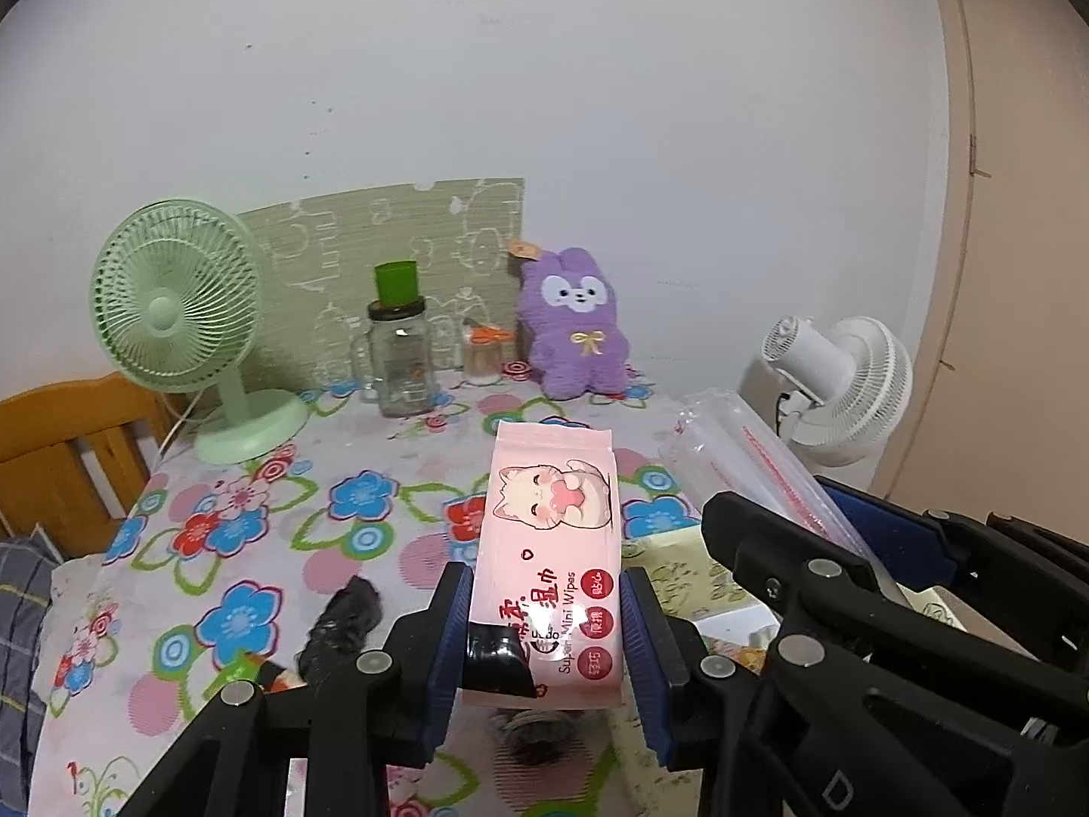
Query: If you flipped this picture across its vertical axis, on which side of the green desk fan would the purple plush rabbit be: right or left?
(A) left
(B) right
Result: A
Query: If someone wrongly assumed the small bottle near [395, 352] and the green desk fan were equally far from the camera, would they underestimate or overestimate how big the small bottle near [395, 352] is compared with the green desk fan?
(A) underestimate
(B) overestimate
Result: A
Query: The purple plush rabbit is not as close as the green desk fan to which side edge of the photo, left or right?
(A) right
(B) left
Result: B
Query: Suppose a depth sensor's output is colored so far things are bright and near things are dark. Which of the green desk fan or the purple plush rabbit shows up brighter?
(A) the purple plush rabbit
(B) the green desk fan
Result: A
